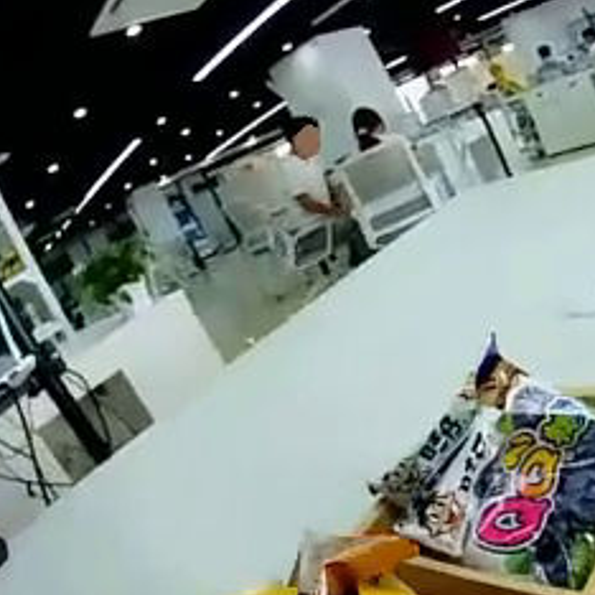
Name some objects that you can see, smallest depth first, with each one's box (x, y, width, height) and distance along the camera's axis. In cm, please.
1. green potted plant: [79, 236, 74, 74], 200.2 cm
2. white office chair: [336, 140, 106, 109], 303.8 cm

